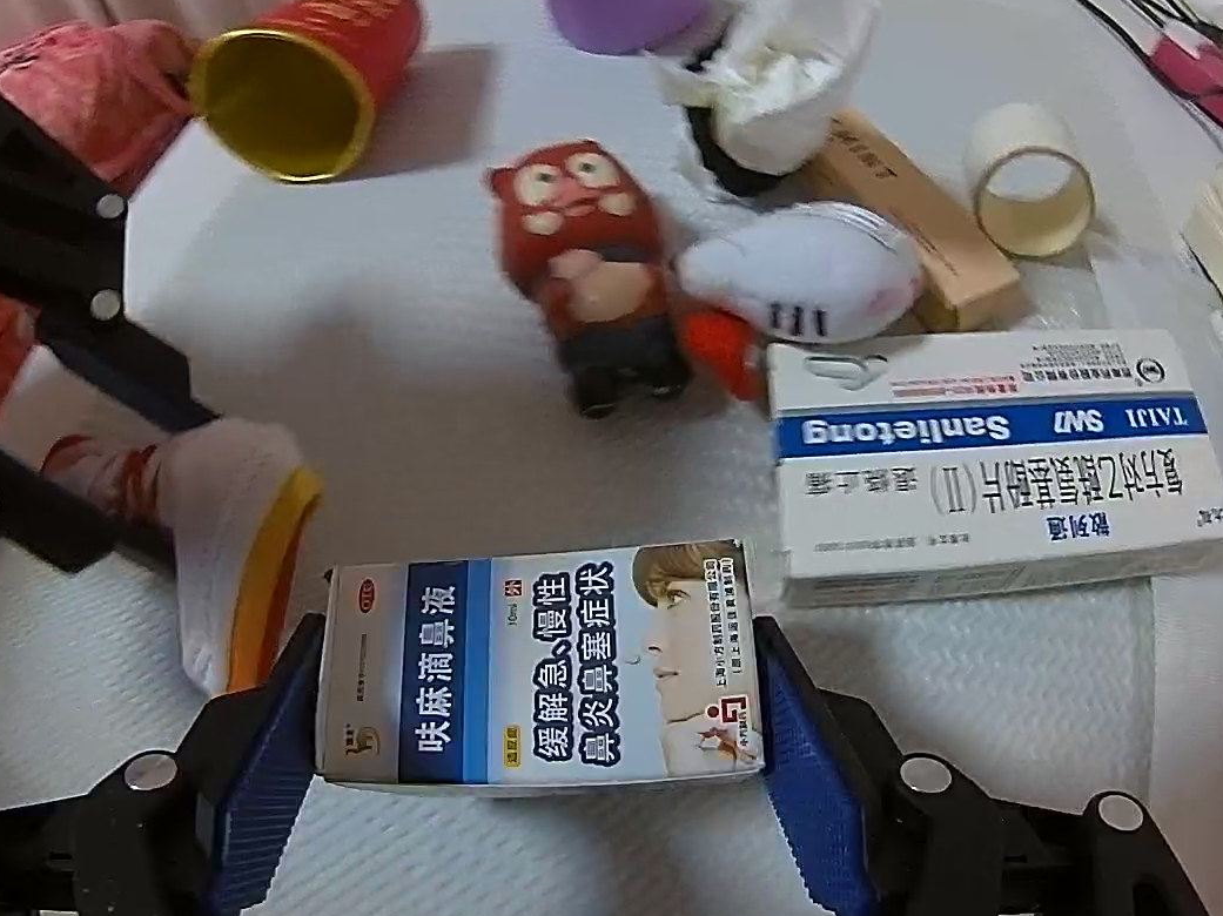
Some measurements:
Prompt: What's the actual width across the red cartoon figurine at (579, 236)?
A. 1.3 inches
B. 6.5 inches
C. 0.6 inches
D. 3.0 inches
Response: A.

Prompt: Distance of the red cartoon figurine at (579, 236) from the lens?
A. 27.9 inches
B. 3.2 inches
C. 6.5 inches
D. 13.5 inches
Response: C.

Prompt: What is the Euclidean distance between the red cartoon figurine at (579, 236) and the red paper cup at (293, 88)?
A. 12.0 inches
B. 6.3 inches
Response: B.

